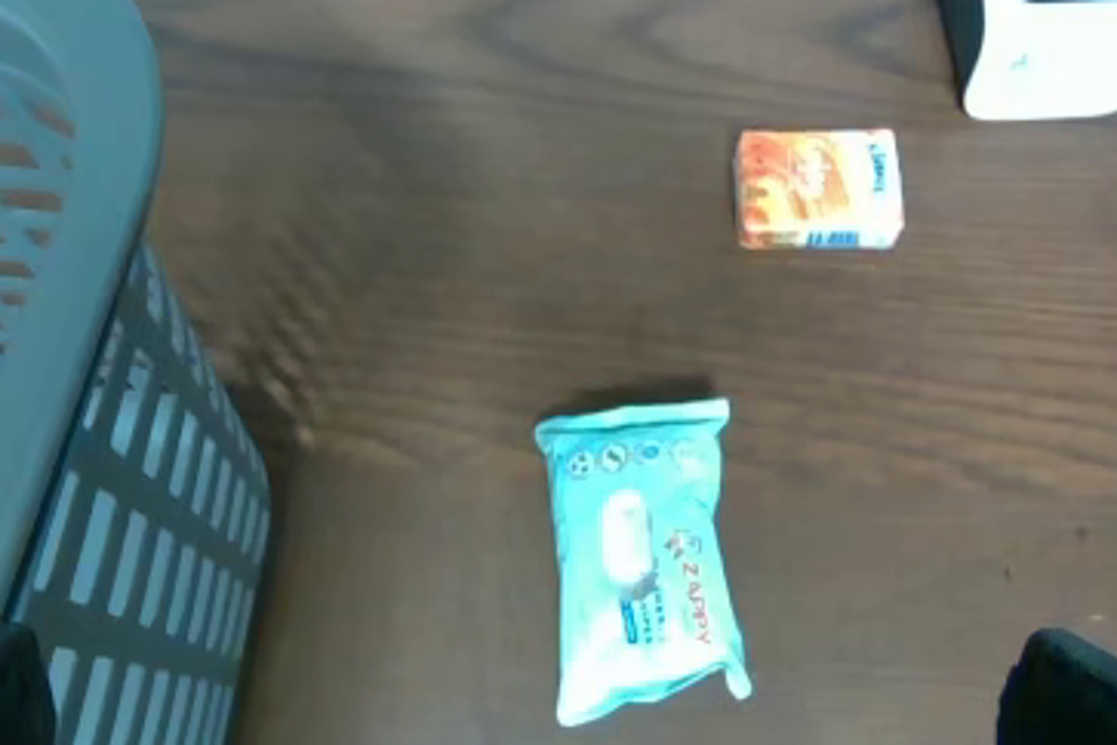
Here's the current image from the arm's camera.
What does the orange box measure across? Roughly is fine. approximately 76 mm
